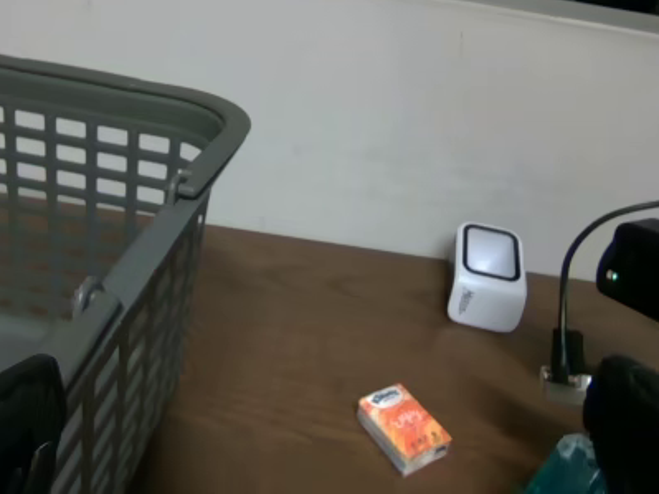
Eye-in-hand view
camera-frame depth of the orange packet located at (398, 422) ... 48.8 cm
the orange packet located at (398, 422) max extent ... 7.7 cm
